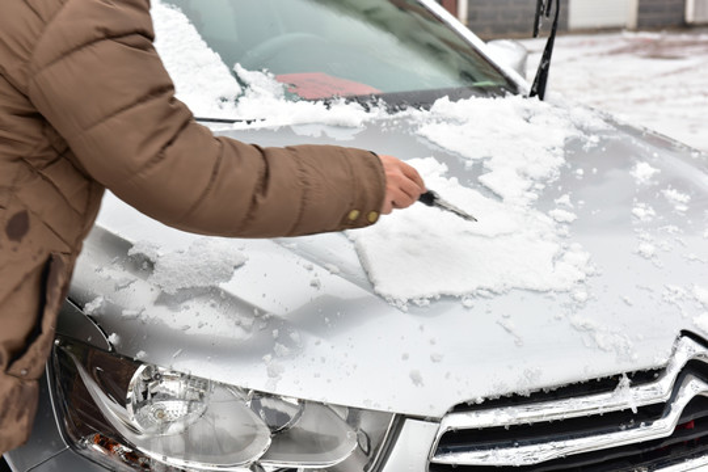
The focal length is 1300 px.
Is the jacket pocket at (x=43, y=319) or the ice scraper at (x=443, y=205) the nearer one?
Answer:
The jacket pocket.
How long is the jacket pocket at (x=43, y=319) at its longest point?
Answer:
About 0.17 meters.
